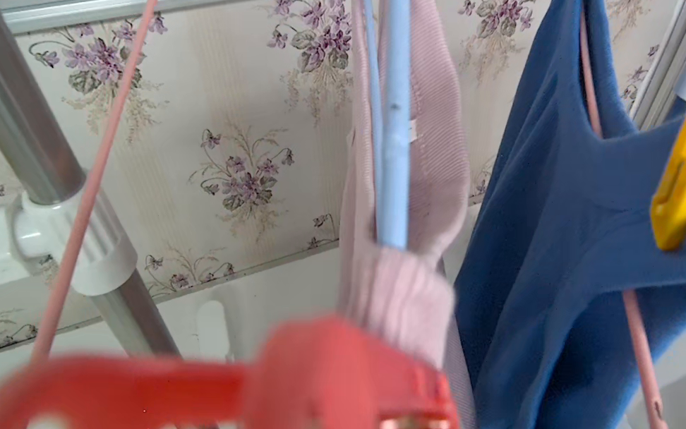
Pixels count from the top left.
I need to know: is point (662, 328) over 28 cm from the camera?
Answer:
No
How much is the distance from point (662, 328) to point (145, 138)?
Answer:
The distance of point (662, 328) from point (145, 138) is about 50.9 cm.
How far into the scene is point (293, 251), counting from the camera?
Answer:
The estimated depth of point (293, 251) from the camera is 71.2 cm.
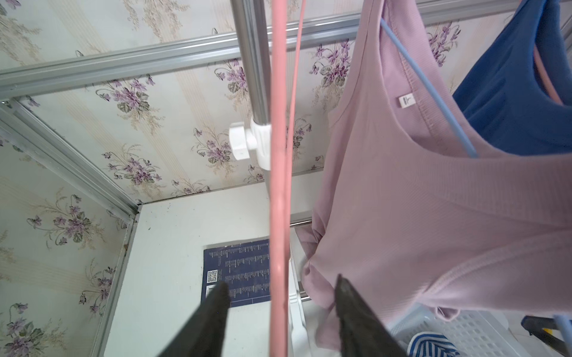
I need to know: is point (416, 289) over 20 cm from the camera?
Answer:
No
How much is the distance from point (394, 244) to point (400, 243)?
Answer:
The distance of point (394, 244) from point (400, 243) is about 0.7 cm.
How far into the scene is point (300, 89), counting from the camera?
Answer:
The estimated depth of point (300, 89) from the camera is 47.9 cm.
